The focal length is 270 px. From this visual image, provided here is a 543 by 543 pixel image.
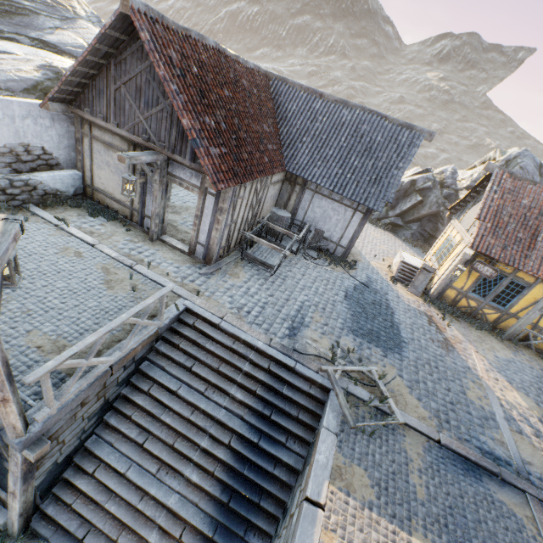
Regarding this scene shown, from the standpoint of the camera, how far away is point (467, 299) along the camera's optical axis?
1198 centimetres

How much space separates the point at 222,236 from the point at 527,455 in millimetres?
10270

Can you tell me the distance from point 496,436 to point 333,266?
751cm

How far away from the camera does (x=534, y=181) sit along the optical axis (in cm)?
1108

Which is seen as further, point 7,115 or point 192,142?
point 7,115

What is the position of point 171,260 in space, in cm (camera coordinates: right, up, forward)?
(-326, 38, 889)

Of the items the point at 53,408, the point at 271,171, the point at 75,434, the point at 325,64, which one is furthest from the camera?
the point at 325,64

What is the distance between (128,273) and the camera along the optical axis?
25.4 ft

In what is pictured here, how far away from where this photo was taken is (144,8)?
6.15 metres

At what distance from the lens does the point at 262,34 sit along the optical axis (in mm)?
74438

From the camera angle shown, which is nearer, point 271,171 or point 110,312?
point 110,312

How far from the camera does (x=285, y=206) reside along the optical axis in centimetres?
1294

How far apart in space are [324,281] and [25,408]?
914 cm

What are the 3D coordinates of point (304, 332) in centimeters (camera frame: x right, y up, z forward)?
(97, -181, 810)

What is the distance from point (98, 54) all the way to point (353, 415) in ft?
35.7

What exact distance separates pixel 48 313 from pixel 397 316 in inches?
425

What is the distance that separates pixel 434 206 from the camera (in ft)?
60.7

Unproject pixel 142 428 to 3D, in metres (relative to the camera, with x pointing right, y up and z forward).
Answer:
(-3.01, -3.69, 6.37)

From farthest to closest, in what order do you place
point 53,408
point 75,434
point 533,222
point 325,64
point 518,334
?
point 325,64 → point 518,334 → point 533,222 → point 75,434 → point 53,408

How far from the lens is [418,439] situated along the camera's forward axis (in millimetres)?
6402

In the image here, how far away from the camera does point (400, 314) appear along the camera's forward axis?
1071 centimetres

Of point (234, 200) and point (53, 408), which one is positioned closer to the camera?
point (53, 408)

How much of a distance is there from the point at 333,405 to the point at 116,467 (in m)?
5.00
